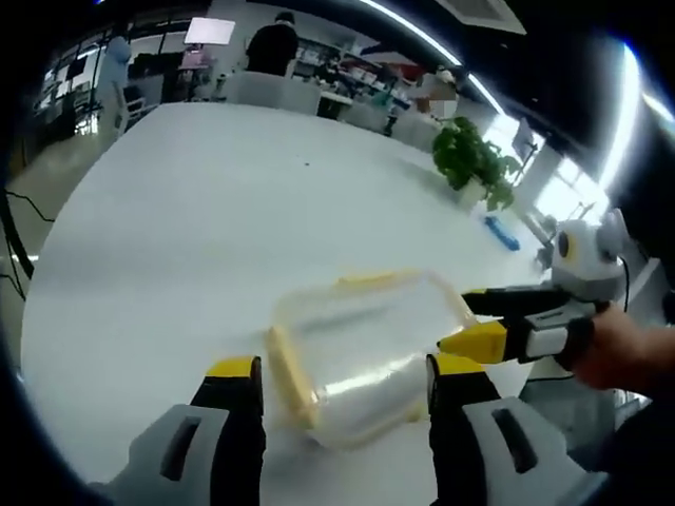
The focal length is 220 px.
Let me know the depth of the white table at x=190, y=211. I need it in centimetres. A rough figure will do.
About 25 cm.
Let me know the depth of the potted plant at x=471, y=158. I need it in centimetres. A rough figure will do.
About 59 cm.
Let me know the depth of pixel x=384, y=77. I need it in centimetres. A rough figure will do.
About 342 cm.
Let me know the depth of pixel x=271, y=348. I need it in centimetres. A rough figure will do.
About 18 cm.
Let me know the depth of pixel x=429, y=149. I need it in centimetres. A rough figure will do.
About 134 cm.
Let me know the depth of pixel x=267, y=316. I need it in centimetres. A rough figure will do.
About 20 cm.
